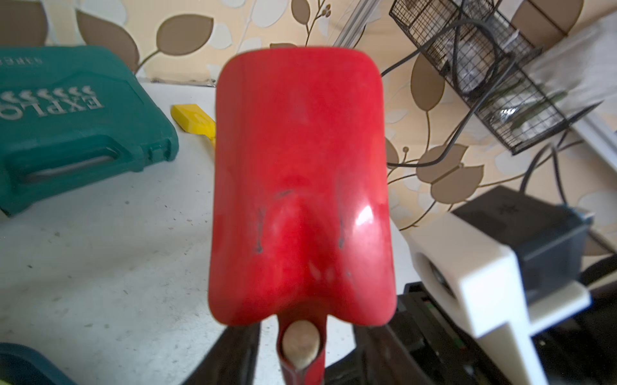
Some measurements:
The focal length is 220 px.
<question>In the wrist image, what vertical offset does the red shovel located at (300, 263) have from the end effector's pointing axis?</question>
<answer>1.2in up.</answer>
